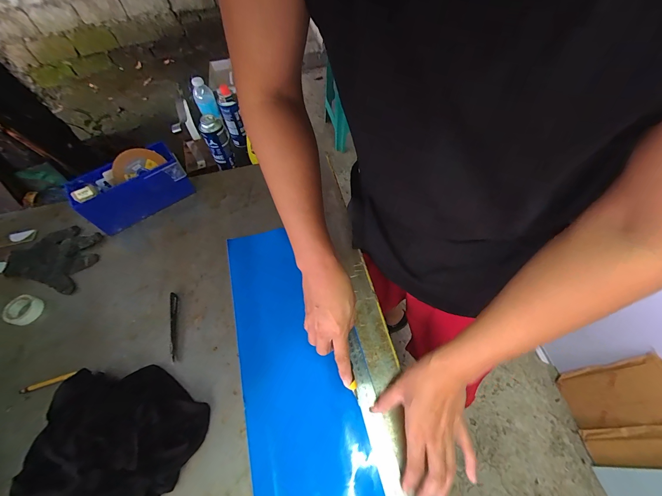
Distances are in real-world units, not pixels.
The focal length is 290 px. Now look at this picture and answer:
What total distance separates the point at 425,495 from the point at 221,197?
2.134 ft

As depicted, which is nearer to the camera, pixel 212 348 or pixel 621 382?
pixel 212 348

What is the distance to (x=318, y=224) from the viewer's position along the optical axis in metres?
0.39

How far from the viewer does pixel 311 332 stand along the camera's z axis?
427mm

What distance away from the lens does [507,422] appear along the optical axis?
1.06 m

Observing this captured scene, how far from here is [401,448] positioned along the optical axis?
410 millimetres

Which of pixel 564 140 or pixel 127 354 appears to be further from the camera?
pixel 127 354

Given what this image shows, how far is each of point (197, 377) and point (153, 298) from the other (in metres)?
0.19

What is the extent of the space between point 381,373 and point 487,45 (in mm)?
446

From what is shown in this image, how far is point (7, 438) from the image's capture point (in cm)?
45.2

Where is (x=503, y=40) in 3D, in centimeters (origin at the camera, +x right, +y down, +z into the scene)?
(15.8, -19.0, 26.4)

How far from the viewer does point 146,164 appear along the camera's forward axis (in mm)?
590

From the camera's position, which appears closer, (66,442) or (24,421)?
(66,442)

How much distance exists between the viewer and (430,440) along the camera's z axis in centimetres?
36.0

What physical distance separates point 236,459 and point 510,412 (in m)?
1.08

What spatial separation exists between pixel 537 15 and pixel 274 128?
0.878ft

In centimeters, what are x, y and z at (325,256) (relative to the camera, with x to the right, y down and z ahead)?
(-0.7, 1.2, 39.2)

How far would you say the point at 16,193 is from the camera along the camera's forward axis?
127.1 centimetres

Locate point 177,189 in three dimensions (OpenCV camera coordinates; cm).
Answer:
(-35.0, -13.2, 65.4)

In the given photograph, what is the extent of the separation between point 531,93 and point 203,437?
59.1cm

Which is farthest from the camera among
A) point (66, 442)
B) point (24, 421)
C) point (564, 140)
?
point (24, 421)

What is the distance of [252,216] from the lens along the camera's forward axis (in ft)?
2.17

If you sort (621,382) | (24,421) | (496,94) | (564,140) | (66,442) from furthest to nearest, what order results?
(621,382) > (24,421) > (66,442) > (496,94) > (564,140)
